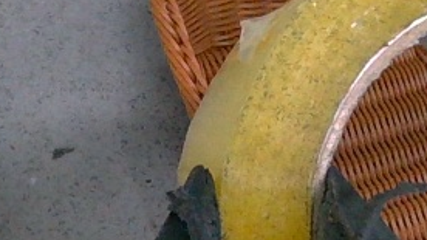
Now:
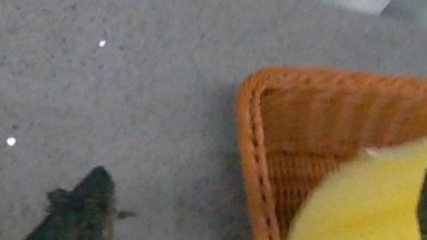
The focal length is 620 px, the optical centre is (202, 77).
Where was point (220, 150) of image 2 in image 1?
[151, 63]
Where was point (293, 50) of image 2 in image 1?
out of view
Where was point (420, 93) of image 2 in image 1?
out of view
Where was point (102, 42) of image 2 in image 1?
out of view
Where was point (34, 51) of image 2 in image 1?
out of view
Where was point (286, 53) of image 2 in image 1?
out of view
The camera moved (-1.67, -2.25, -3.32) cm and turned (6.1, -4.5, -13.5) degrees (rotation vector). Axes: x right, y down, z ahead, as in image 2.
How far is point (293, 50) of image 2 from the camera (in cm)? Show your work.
Match in image 1: out of view, so can't triangulate
Depth: about 52.0 cm
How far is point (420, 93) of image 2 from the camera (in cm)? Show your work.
Match in image 1: out of view, so can't triangulate
Depth: about 44.4 cm
